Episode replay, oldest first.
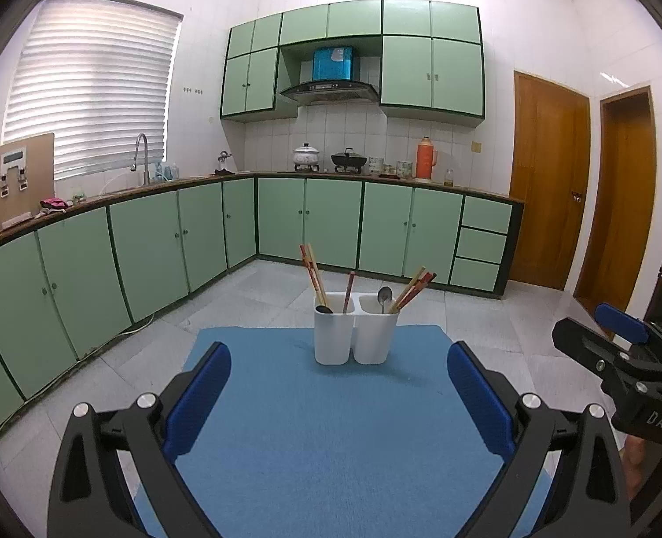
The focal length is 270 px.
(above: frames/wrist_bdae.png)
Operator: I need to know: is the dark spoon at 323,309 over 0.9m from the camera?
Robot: No
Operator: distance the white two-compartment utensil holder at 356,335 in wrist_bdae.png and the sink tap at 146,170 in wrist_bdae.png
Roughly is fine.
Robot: 1.9m
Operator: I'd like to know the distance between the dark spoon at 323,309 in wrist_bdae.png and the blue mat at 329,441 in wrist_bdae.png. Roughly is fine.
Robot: 0.2m
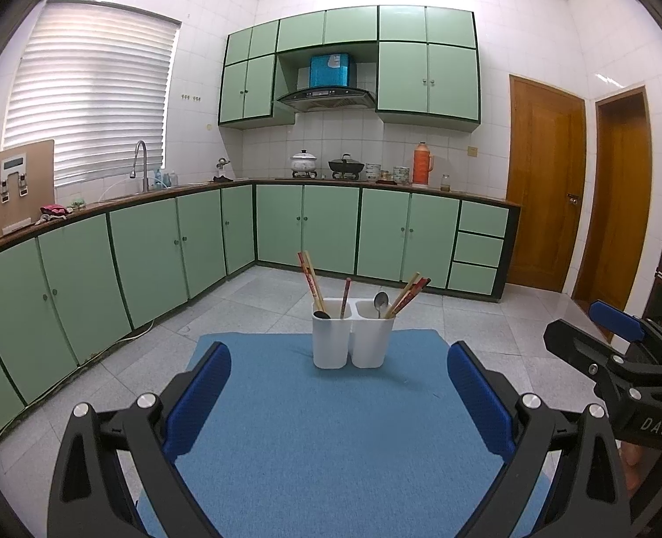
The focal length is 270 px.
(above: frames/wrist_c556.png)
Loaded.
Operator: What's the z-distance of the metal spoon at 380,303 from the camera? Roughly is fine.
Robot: 0.5m
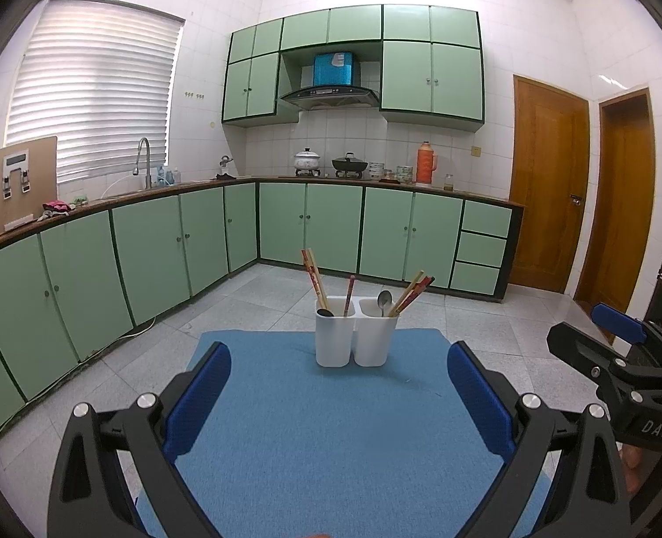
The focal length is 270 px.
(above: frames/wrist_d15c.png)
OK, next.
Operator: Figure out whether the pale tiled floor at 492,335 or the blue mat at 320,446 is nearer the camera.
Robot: The blue mat
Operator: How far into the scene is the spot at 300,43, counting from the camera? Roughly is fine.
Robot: 1.7m
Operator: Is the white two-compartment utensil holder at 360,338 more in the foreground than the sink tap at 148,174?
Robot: Yes
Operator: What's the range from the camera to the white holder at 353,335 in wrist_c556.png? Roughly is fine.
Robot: 0.5m
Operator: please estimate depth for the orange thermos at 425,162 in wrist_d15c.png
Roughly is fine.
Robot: 1.8m
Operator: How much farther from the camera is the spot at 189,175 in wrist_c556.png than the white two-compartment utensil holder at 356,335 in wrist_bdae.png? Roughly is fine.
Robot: 1.6m
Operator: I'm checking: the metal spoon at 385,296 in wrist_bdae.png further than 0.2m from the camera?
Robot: Yes
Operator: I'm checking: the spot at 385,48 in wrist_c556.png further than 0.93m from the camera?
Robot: Yes
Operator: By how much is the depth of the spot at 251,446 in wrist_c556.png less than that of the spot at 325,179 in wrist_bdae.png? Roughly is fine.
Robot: 1.7m
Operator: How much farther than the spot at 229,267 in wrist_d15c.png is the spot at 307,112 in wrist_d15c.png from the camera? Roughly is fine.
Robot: 0.3m
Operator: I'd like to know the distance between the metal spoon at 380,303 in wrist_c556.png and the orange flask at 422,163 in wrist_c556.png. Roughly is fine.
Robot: 1.6m
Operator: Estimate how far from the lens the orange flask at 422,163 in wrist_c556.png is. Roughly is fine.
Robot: 1.8m
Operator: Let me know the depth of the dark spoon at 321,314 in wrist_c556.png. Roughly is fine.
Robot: 0.5m
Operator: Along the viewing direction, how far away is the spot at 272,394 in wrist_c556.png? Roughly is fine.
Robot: 0.4m
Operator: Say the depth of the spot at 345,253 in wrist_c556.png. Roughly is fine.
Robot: 2.1m
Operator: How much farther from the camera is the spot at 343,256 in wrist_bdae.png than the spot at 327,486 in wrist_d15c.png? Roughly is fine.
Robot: 1.9m
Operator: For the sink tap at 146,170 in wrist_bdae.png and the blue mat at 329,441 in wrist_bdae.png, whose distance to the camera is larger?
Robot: The sink tap
